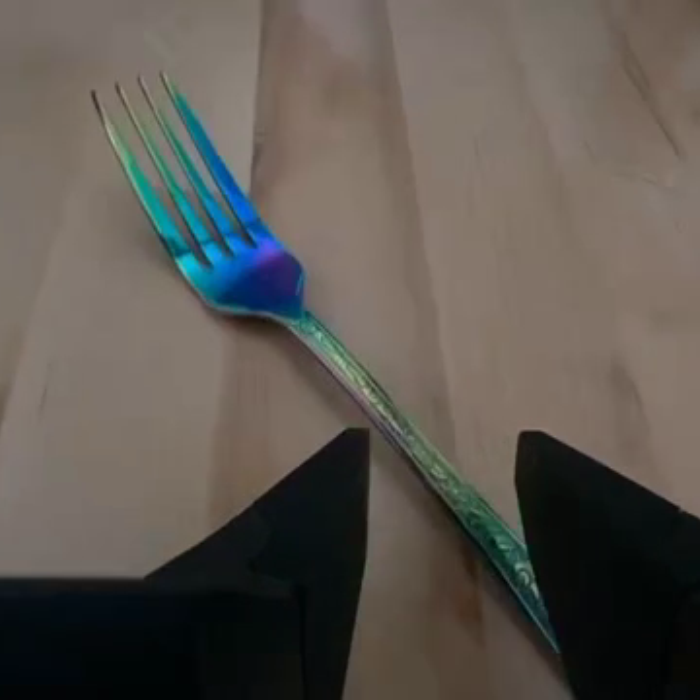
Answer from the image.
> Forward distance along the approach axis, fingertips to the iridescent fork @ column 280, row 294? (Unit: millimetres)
38 mm or so.
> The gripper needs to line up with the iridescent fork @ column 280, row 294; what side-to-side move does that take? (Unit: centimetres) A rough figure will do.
For the iridescent fork @ column 280, row 294: 4 cm to the left.
